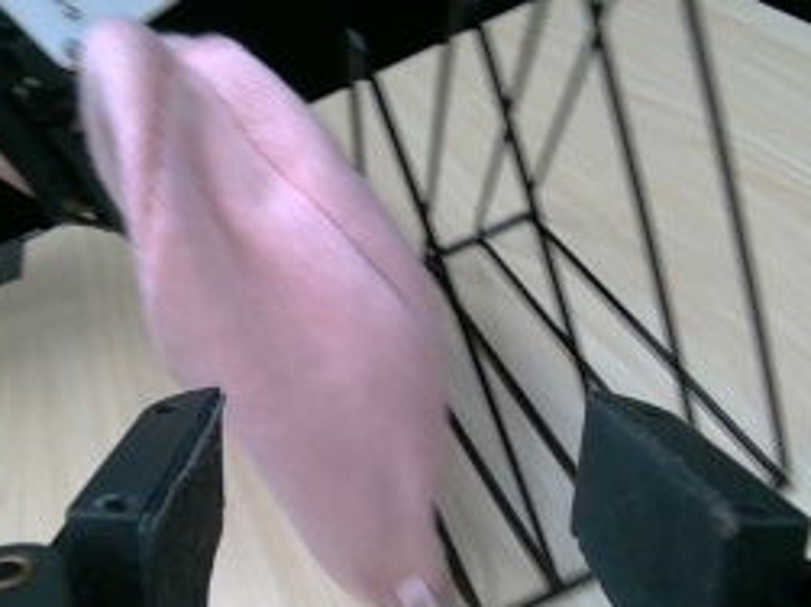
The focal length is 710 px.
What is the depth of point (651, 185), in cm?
37.4
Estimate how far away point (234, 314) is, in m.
0.164
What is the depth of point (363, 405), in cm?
18.3
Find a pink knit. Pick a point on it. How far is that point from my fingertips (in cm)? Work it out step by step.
Where the fingertips would meet: at (387, 428), depth ~ 11.2 cm
Pink knit: at (282, 279), depth ~ 16.8 cm
Ahead = object depth - fingertip depth = 16.8 - 11.2 = 5.6 cm
Right of the fingertips ~ -2.1 cm
Down from the fingertips ~ -3.2 cm
Straight-line distance = sqrt(ahead**2 + right**2 + down**2) = sqrt(5.6**2 + (-2.1)**2 + (-3.2)**2) = 6.8 cm
